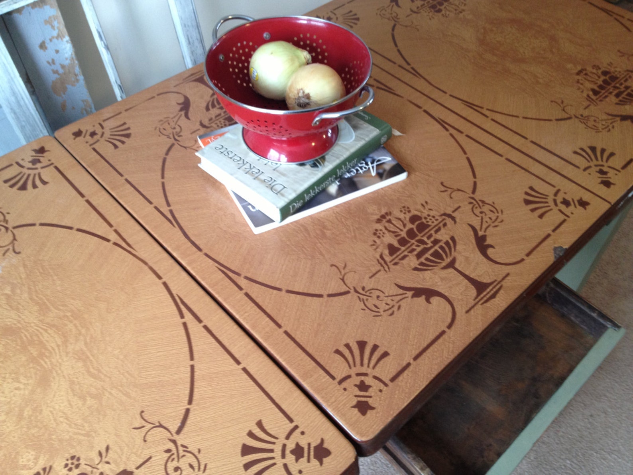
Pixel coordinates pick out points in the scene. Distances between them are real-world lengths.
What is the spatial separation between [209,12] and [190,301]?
107 centimetres

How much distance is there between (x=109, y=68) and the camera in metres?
1.12

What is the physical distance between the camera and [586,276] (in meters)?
1.26

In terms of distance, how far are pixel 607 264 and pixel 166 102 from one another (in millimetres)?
1397

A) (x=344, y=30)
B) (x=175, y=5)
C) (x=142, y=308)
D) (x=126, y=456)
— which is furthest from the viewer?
(x=175, y=5)

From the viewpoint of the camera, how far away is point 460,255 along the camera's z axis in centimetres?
73

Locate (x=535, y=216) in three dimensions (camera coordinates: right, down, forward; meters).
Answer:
(0.34, -0.03, 0.77)

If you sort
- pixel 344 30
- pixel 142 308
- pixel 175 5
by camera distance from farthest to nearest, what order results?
pixel 175 5 → pixel 344 30 → pixel 142 308

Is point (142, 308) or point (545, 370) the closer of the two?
point (142, 308)

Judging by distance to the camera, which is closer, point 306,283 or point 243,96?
point 306,283

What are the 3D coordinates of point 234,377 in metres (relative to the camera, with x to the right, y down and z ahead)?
(-0.10, 0.17, 0.62)

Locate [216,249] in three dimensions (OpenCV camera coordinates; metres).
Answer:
(-0.15, 0.02, 0.74)

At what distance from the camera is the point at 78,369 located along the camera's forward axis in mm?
622

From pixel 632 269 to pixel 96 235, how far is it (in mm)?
1552

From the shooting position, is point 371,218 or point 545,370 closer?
point 371,218

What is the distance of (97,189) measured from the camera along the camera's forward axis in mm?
823

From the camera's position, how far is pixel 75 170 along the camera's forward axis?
85 cm

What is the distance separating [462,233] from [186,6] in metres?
0.83

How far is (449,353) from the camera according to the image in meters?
0.63

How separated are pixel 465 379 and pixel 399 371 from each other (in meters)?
0.39

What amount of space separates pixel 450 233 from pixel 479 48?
547 mm

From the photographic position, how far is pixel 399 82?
100cm

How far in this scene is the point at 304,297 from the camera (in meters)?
0.69
